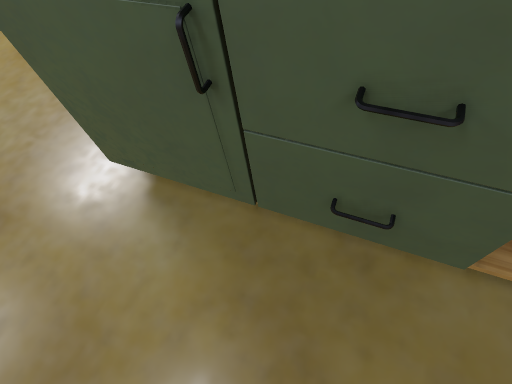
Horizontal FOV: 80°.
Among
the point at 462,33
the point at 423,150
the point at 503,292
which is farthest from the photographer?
the point at 503,292

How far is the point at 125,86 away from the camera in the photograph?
60.1cm

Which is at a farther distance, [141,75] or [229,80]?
[141,75]

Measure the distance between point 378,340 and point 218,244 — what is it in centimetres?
49.1

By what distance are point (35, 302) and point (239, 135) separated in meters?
0.791

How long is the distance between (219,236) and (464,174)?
65.3 cm

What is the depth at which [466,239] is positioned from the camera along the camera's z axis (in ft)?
1.954

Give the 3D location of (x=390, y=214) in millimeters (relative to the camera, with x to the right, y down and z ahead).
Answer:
(277, 46, 624)

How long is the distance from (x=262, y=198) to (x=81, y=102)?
0.494 metres

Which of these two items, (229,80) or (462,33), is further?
(229,80)

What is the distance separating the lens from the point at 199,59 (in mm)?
473

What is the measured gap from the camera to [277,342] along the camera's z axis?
758 mm

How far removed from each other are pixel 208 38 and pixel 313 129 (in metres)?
0.213

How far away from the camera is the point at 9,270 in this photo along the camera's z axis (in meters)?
0.936

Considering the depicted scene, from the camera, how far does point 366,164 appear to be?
52.6cm

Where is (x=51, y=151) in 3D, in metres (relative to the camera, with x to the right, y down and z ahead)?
(-0.801, -0.159, 1.188)

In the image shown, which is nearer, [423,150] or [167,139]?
[423,150]

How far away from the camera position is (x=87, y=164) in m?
1.133

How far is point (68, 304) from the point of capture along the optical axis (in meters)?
0.862

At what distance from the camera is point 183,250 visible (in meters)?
0.913

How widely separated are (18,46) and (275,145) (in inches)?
22.75

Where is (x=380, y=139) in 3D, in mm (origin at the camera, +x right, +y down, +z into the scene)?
(192, -81, 467)

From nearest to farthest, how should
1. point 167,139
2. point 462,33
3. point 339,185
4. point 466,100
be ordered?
1. point 462,33
2. point 466,100
3. point 339,185
4. point 167,139
